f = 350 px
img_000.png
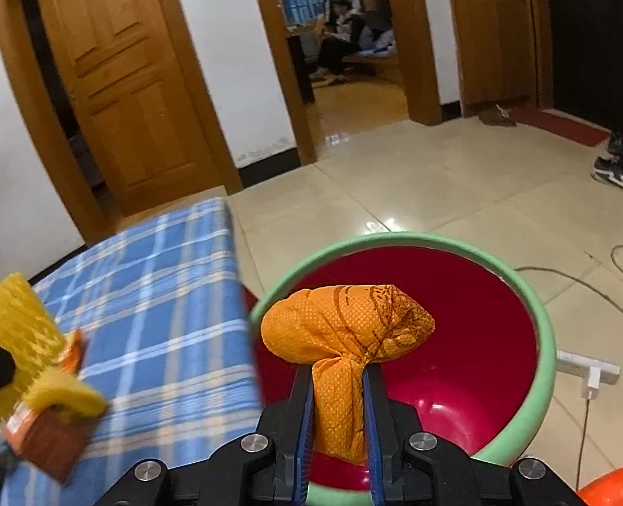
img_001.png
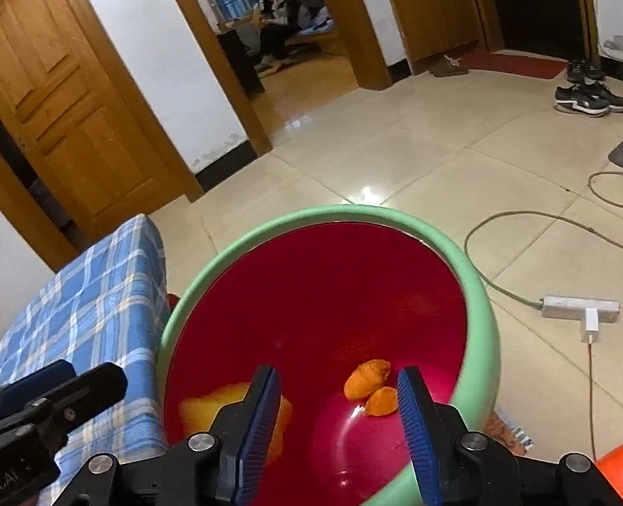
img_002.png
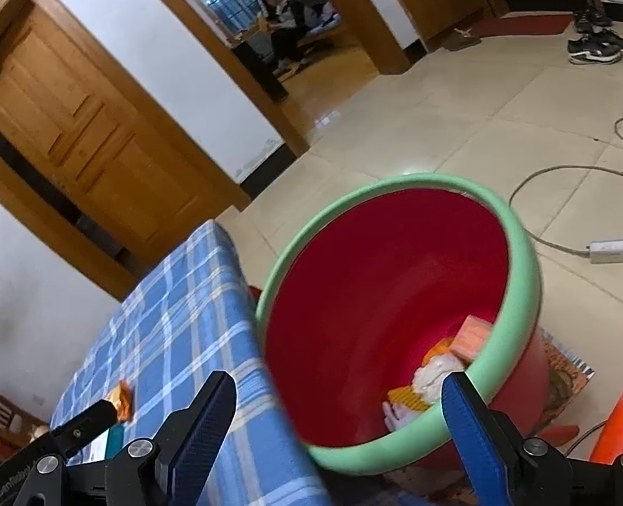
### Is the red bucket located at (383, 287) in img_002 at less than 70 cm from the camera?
yes

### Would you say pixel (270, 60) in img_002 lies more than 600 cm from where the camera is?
no

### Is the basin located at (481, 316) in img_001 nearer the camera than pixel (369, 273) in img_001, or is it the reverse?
It's the basin located at (481, 316) in img_001.

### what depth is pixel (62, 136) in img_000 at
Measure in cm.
Depth: 157.4 cm.

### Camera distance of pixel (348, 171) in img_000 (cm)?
179.1 cm or so.

